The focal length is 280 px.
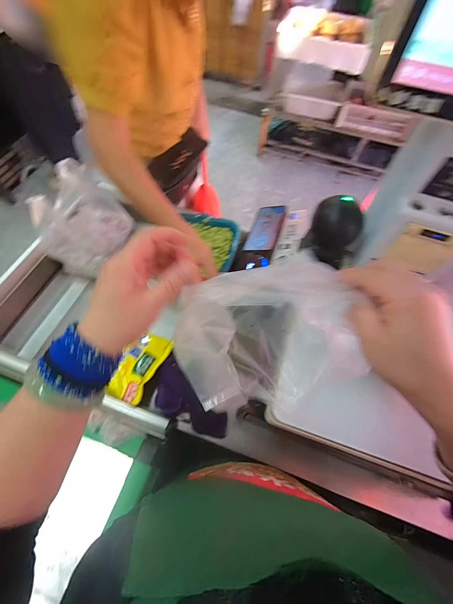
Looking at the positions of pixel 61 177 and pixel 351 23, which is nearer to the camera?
pixel 61 177

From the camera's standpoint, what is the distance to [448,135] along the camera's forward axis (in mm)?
358

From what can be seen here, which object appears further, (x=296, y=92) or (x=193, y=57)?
(x=296, y=92)

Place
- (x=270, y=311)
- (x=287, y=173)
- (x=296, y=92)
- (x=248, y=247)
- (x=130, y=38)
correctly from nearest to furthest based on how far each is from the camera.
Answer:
(x=270, y=311), (x=130, y=38), (x=248, y=247), (x=296, y=92), (x=287, y=173)

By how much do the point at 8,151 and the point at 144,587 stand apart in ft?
8.470

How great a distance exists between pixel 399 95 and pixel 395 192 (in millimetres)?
179

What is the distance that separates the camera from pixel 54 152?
1586mm

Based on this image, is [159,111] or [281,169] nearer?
[159,111]

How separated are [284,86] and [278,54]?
8.09 inches

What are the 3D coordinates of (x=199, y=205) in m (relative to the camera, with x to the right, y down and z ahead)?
(-0.104, -0.373, 1.063)

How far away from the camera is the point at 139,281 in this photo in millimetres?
242

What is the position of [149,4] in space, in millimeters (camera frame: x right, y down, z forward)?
(-134, -517, 479)

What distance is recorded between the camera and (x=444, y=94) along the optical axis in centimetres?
29.6

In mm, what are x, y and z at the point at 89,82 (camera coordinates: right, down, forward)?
(-234, -375, 471)

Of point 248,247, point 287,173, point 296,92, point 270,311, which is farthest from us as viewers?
point 287,173

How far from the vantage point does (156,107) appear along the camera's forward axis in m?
0.648

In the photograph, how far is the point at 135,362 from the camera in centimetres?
58.2

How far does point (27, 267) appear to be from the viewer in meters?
0.699

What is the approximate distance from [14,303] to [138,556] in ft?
2.336

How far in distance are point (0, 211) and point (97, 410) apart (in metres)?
1.994

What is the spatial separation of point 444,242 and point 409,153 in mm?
152

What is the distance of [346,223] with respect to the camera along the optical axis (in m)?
0.499

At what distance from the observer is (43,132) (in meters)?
1.514
